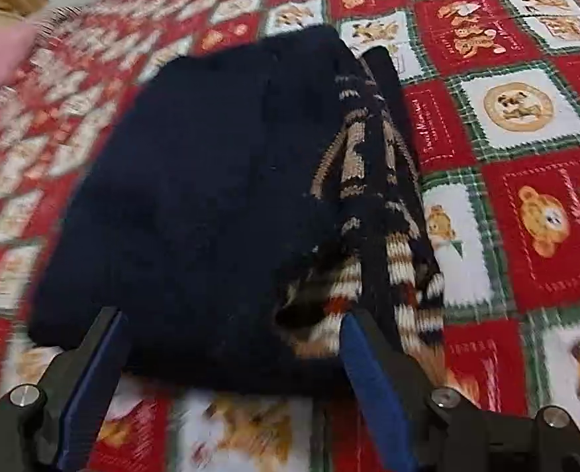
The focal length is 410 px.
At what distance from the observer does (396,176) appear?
0.711ft

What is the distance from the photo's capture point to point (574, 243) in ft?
0.61

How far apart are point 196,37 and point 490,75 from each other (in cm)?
41.7

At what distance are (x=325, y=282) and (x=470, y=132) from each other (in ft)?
0.52

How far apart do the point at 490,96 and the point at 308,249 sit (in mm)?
196

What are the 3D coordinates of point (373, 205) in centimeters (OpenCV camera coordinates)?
(4.2, -1.5, 20.2)

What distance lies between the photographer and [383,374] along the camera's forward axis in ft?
0.29

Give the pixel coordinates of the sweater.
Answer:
[215, 203]

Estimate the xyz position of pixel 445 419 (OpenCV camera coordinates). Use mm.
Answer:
(33, 37, 73)

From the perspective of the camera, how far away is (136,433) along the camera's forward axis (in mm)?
212

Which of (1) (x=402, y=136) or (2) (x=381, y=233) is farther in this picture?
(1) (x=402, y=136)

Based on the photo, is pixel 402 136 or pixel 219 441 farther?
pixel 402 136

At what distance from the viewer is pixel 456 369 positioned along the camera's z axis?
0.18 metres

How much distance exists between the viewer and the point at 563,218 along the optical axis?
19.7cm

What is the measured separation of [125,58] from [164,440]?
2.040 ft

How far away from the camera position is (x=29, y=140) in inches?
22.26

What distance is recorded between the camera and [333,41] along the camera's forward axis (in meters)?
0.29

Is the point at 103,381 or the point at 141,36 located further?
the point at 141,36
